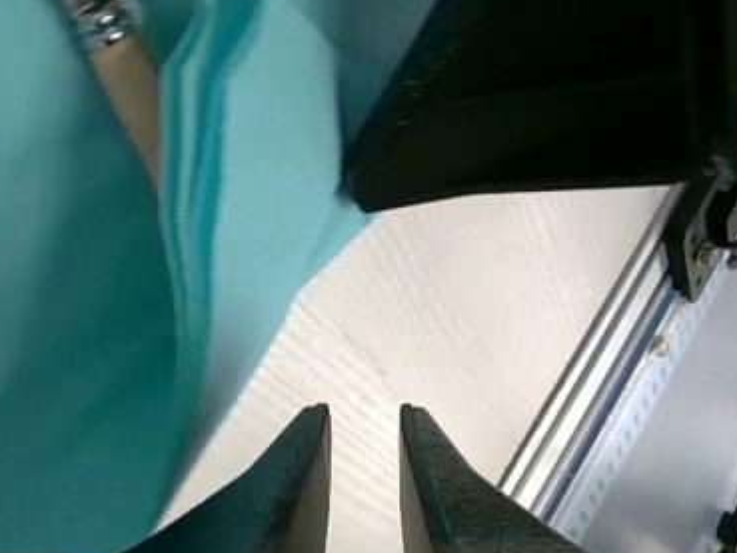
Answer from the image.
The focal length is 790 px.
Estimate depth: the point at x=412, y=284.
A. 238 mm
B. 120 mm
A. 238 mm
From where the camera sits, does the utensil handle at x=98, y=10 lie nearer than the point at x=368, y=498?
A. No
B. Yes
B. Yes
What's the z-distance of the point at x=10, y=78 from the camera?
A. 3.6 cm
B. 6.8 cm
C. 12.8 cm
C. 12.8 cm
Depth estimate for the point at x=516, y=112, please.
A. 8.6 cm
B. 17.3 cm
B. 17.3 cm
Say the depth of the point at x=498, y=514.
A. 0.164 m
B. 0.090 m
B. 0.090 m
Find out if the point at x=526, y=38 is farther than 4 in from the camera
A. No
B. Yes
B. Yes
